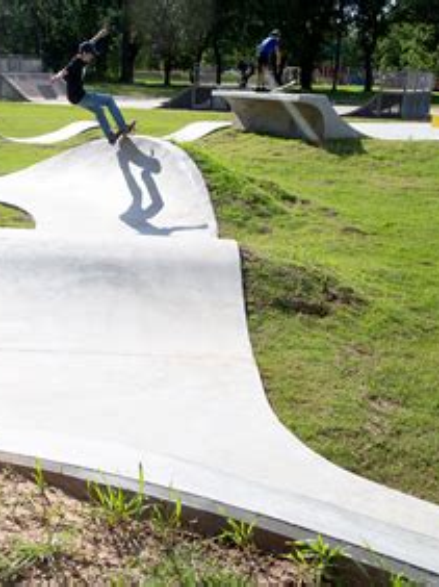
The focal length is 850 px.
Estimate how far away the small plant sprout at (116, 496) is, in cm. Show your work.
Endpoints: (87, 494), (144, 474)
Real size ≈ 20.7 cm
Apparent size = √((144 - 87)² + (494 - 474)²) = 60 px
Distance from the camera = focal length · real size / apparent size = 850 · 20.7 / 60 = 293.2 cm
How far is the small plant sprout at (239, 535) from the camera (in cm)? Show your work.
Endpoints: (221, 530), (254, 541)
Real size ≈ 11.2 cm
Apparent size = √((254 - 221)² + (541 - 530)²) = 35 px
Distance from the camera = focal length · real size / apparent size = 850 · 11.2 / 35 = 272.0 cm
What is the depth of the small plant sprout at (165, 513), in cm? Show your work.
Endpoints: (152, 514), (182, 514)
Real size ≈ 10.1 cm
Apparent size = 182 - 152 = 30 px
Distance from the camera = focal length · real size / apparent size = 850 · 10.1 / 30 = 286.2 cm
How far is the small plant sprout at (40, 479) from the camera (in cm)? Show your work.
Endpoints: (35, 459), (45, 494)
Real size ≈ 13.5 cm
Apparent size = √((45 - 35)² + (494 - 459)²) = 36 px
Distance from the camera = focal length · real size / apparent size = 850 · 13.5 / 36 = 318.8 cm
